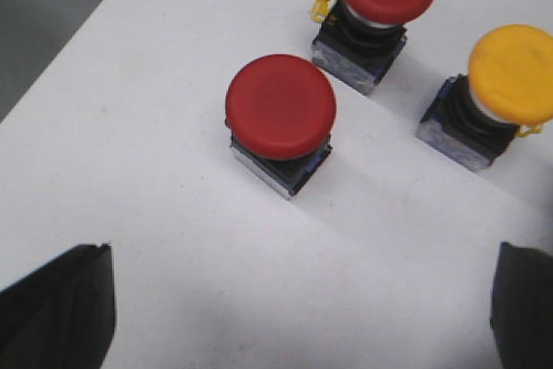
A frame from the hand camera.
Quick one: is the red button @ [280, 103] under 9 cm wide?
yes
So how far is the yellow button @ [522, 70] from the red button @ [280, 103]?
8.7 cm
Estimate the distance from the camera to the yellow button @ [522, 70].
19.4 cm
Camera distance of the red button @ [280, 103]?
18.5 cm
